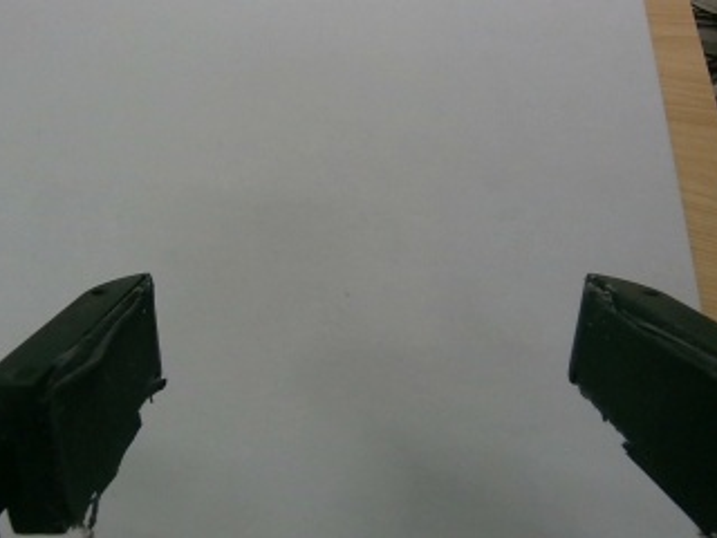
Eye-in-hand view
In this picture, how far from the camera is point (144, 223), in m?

0.181 meters, roughly.

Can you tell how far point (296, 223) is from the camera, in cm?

I'd say 18.6 centimeters.

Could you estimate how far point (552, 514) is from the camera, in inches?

About 5.5 inches from the camera.

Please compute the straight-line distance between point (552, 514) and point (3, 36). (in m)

Estimated: 0.324 meters.

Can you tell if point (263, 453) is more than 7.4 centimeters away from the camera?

Yes

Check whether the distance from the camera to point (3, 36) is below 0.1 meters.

No

